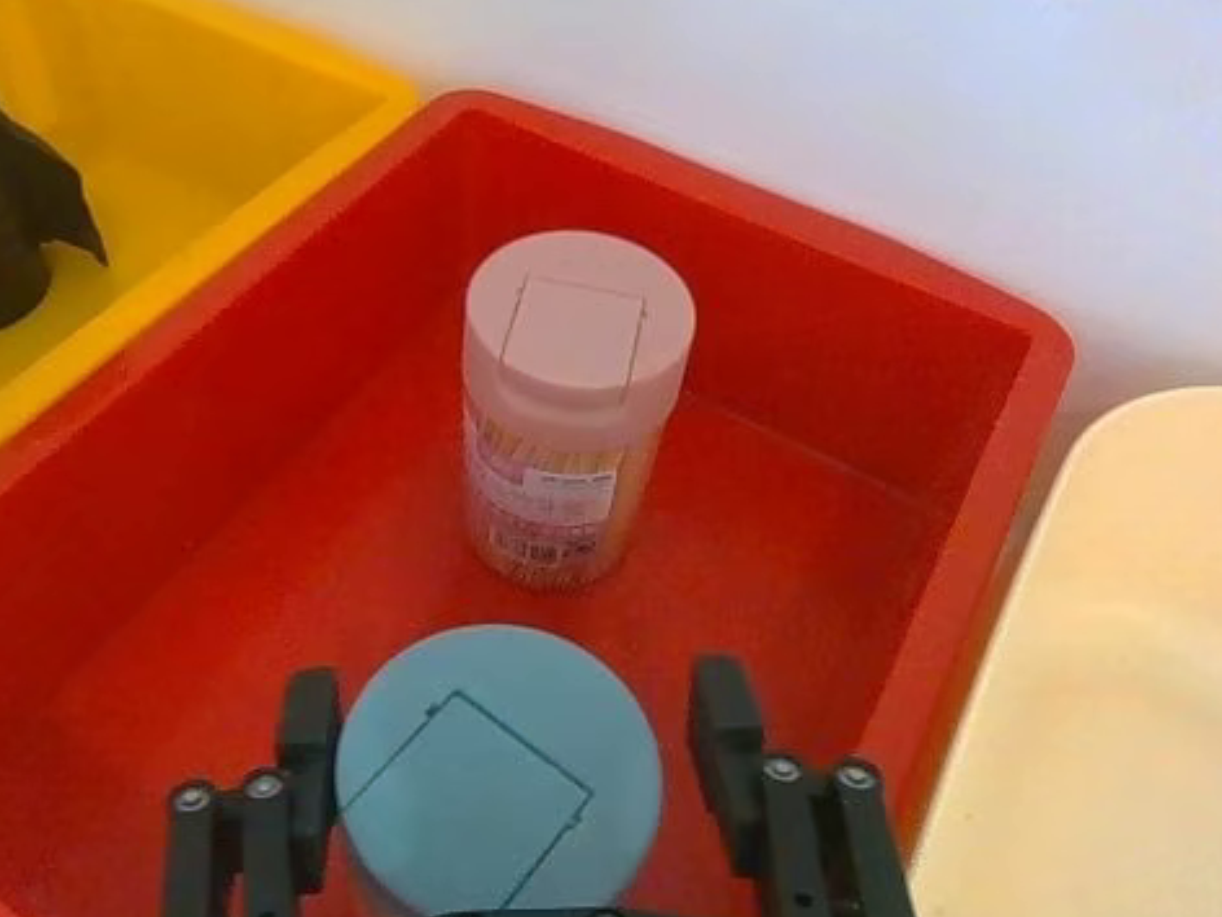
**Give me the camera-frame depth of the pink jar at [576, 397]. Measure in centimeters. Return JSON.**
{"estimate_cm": 21}

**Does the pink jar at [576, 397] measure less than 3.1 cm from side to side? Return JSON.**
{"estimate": false}

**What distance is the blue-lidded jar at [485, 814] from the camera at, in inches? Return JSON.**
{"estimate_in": 6}

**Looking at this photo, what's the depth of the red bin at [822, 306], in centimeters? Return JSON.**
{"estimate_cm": 26}

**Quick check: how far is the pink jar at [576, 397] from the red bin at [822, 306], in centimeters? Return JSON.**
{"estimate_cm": 10}

